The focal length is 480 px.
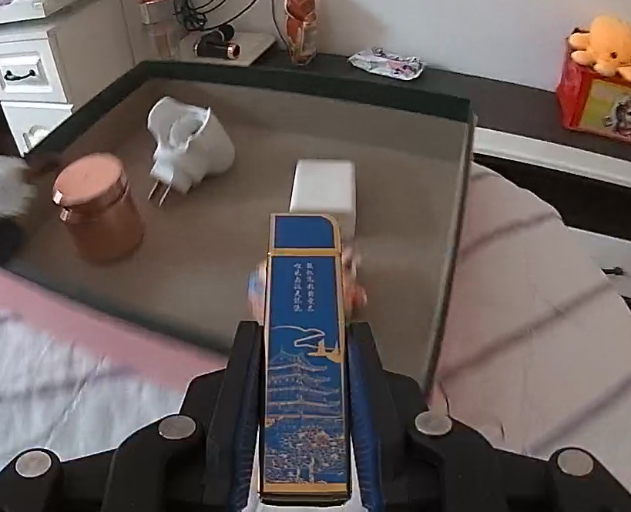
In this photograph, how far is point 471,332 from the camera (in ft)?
0.805

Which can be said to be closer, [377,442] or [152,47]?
[377,442]

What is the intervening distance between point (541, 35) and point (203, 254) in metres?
1.145

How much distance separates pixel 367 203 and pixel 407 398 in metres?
0.239

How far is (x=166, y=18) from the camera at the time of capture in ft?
3.415

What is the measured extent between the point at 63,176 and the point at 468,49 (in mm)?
1155

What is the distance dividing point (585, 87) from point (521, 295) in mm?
890

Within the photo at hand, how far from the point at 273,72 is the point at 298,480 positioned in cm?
32.2

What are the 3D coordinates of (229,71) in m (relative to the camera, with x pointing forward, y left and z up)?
(0.358, 0.069, 0.148)

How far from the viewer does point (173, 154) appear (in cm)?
30.0

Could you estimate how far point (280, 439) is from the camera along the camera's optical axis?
0.304ft

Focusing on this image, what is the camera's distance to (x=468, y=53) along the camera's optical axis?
1142 mm

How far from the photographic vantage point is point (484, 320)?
25.0 centimetres

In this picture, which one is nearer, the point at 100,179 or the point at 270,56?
the point at 100,179

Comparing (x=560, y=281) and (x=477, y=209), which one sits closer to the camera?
(x=560, y=281)

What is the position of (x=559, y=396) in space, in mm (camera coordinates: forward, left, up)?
(215, -125, -74)

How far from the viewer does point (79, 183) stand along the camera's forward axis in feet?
0.833

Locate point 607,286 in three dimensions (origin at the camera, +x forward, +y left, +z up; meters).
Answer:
(0.262, -0.186, -0.022)

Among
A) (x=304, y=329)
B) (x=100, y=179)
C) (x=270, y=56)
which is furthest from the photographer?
(x=270, y=56)

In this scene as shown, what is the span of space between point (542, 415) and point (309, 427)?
0.549 feet

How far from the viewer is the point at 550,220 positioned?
1.003 feet

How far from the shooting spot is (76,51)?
925 mm

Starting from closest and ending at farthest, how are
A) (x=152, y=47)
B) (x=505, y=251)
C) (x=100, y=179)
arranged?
(x=100, y=179) < (x=505, y=251) < (x=152, y=47)
